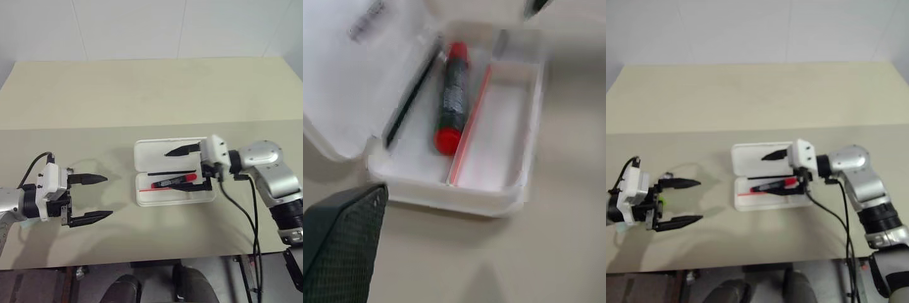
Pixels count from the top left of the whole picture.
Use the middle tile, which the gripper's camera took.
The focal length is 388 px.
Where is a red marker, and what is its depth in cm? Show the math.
Location: (451, 92)
Edges: (440, 97), (469, 101)
Apparent size = √((469 − 440)² + (101 − 97)²) = 29 px
Actual size ≈ 1.9 cm
Depth = focal length × actual size / apparent size = 388 × 1.9 / 29 = 25.4 cm
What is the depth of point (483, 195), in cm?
18.9
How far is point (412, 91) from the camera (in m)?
0.27
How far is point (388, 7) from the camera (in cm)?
25.9
